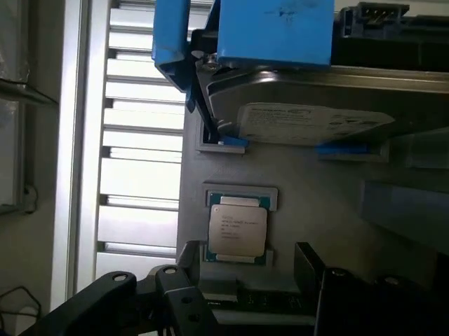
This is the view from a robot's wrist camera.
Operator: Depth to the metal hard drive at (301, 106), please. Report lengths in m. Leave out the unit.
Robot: 0.096
